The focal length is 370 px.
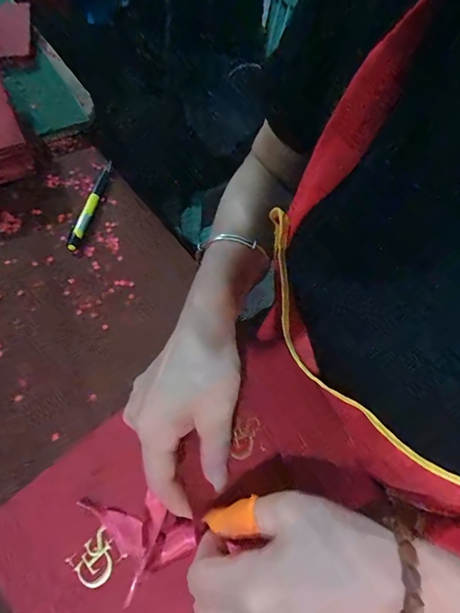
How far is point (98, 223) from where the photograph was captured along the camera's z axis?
0.400 metres

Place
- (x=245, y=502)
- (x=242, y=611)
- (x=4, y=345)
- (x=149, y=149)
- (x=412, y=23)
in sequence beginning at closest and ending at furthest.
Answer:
(x=412, y=23), (x=242, y=611), (x=245, y=502), (x=4, y=345), (x=149, y=149)

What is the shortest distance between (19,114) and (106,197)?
0.285m

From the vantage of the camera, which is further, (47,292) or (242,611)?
(47,292)

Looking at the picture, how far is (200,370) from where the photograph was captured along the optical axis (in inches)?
8.74

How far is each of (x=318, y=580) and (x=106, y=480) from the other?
0.161 meters

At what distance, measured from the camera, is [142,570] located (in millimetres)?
234

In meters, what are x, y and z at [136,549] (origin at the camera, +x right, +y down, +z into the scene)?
(-0.062, 0.159, 0.241)

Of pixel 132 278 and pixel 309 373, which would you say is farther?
pixel 132 278

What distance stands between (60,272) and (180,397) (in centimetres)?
22.1

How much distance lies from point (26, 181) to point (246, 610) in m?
0.448

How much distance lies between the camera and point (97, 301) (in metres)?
0.357

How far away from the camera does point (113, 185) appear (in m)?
0.429

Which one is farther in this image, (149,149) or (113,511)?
(149,149)

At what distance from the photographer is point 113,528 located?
248mm

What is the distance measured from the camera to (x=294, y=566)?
16.8 centimetres

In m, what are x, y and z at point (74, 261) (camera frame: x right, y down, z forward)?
(-0.158, -0.046, 0.374)

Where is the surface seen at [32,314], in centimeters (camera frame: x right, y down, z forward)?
(-18.4, 0.8, 34.4)

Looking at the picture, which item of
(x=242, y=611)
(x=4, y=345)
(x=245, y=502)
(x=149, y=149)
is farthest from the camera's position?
(x=149, y=149)

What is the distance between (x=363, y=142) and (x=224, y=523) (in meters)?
0.213

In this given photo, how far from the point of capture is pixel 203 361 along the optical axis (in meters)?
0.224

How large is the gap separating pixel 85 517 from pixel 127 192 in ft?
1.072

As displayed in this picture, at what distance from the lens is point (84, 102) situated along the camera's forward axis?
19.16 inches
